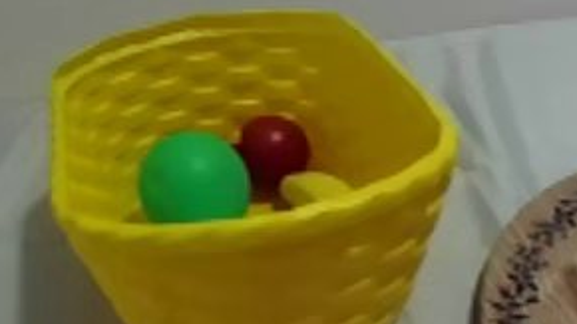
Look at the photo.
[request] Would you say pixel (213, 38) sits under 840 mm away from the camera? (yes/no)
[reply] yes
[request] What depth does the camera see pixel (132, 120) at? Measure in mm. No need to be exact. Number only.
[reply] 498
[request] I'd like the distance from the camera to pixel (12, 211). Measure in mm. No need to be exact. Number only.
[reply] 532
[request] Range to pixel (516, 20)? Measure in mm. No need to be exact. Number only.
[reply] 732
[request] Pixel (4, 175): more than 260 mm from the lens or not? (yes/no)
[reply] yes
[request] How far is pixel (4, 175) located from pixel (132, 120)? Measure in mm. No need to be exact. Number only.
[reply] 149
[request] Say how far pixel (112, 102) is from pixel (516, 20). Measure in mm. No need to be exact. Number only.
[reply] 431
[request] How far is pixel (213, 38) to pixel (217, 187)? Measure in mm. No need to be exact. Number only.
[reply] 111
